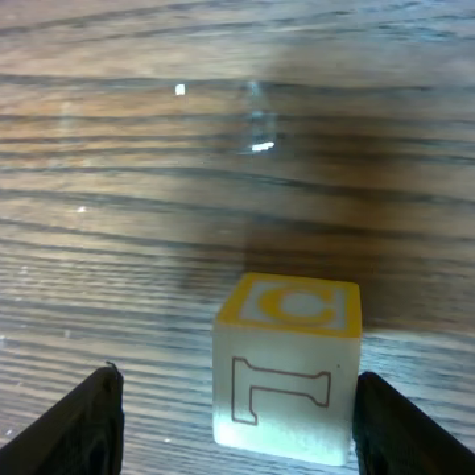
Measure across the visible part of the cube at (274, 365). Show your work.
Physical span ≈ 2.9 cm
Endpoints: (212, 359), (357, 375)
Span in pixels = sqrt((357 - 212)^2 + (375 - 359)^2) = 146 px
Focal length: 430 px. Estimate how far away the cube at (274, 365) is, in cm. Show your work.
Distance = focal length * physical span / span in pixels = 430 * 2.9 / 146 = 8.5 cm
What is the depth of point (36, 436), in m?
0.065
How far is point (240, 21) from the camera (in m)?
0.099
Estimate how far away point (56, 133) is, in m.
0.116
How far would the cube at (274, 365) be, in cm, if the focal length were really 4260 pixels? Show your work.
Distance = focal length * physical span / span in pixels = 4260 * 2.9 / 146 = 84.6 cm
